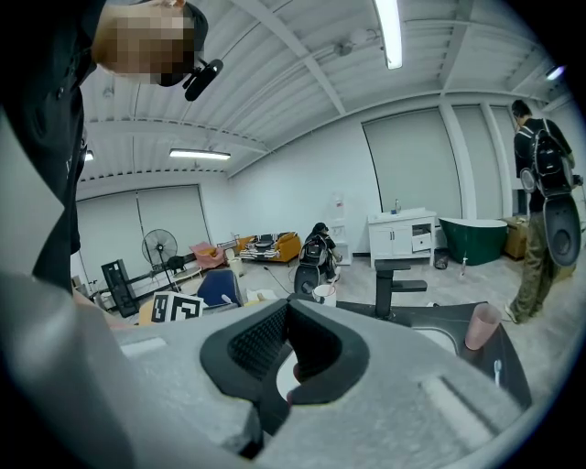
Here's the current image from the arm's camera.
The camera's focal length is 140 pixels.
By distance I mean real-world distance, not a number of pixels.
dist pixel (x=375, y=257) to pixel (x=232, y=149)? A rough figure will do.
I'd say 3.7 m.
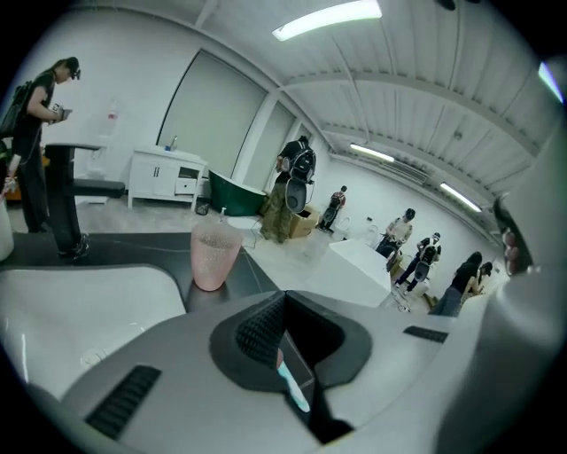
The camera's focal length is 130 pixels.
dist pixel (x=270, y=239) to pixel (x=227, y=194)? A rough figure will do.
I'd say 1.1 m.
